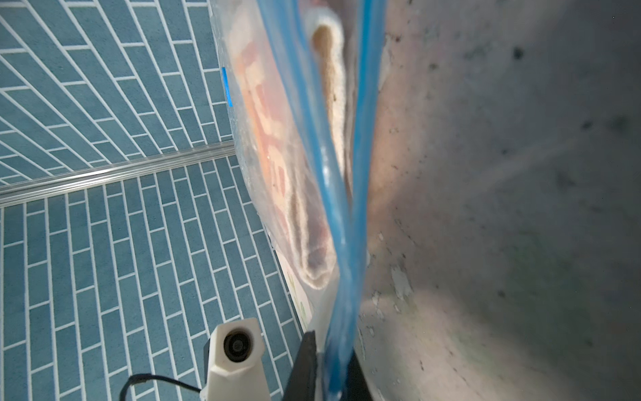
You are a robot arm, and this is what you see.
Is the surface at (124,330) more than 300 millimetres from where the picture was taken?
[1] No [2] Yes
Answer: [2] Yes
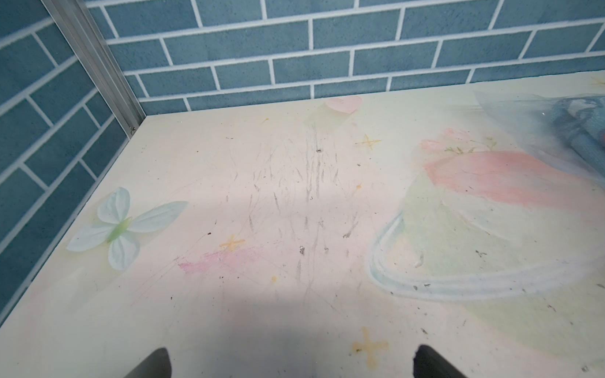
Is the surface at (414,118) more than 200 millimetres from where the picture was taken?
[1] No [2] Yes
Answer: [2] Yes
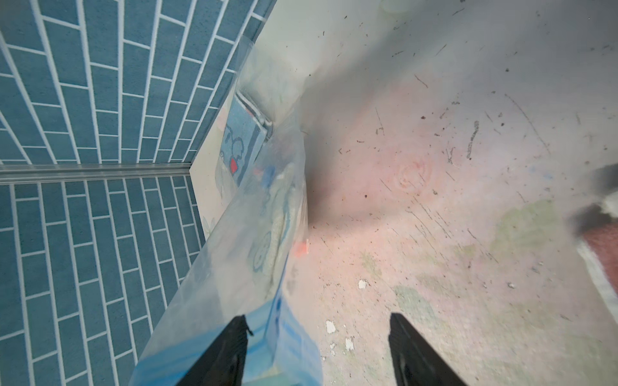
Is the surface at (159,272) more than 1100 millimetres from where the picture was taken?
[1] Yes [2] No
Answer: [2] No
